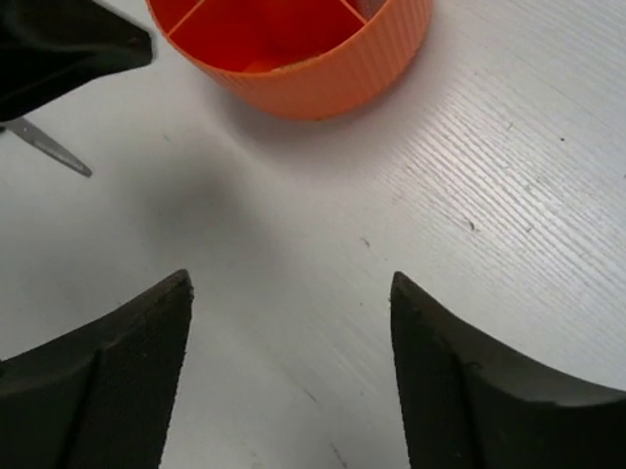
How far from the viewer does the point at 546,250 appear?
11.12 inches

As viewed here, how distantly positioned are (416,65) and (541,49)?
7.1cm

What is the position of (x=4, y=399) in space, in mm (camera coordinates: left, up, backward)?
(37, -20, -62)

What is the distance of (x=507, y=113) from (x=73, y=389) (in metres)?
0.280

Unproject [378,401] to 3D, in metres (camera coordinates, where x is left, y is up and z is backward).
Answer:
(-0.037, -0.096, -0.300)

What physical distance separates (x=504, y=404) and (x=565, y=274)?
24.2 cm

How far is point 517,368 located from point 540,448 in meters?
0.030

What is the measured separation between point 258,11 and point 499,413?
0.823ft

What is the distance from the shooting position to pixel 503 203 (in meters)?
0.292

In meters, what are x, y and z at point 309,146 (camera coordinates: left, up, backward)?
(0.003, 0.056, -0.332)

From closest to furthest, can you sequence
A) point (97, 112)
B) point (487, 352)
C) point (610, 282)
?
point (487, 352) → point (610, 282) → point (97, 112)

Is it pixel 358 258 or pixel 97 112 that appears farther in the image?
pixel 97 112

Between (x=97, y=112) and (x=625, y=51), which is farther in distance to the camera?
(x=97, y=112)

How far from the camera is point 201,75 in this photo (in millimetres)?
363

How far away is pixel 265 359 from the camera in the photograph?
32.4cm

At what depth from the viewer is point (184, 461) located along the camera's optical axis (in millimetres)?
333

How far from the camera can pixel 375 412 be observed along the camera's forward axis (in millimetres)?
300

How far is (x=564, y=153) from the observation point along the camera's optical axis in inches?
11.24

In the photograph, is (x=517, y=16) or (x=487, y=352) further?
(x=517, y=16)

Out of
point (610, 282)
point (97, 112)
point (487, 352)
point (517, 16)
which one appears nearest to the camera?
point (487, 352)

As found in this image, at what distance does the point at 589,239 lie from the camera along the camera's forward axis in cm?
27.7

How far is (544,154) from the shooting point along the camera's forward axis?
28.8 centimetres

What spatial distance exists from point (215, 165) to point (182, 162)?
2.6 cm
